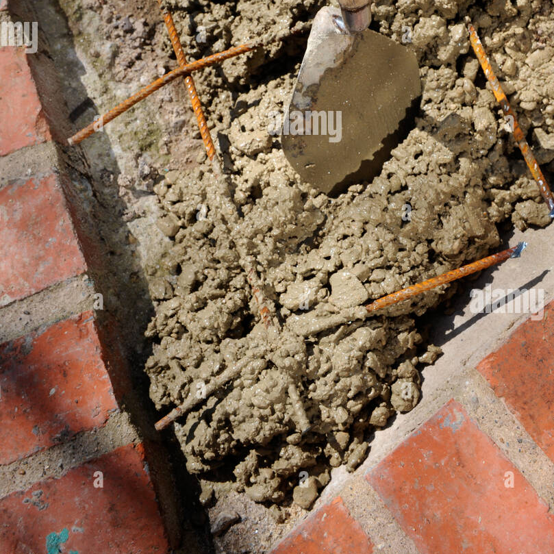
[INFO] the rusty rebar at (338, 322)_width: 8 millimetres
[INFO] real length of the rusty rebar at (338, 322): 328 millimetres
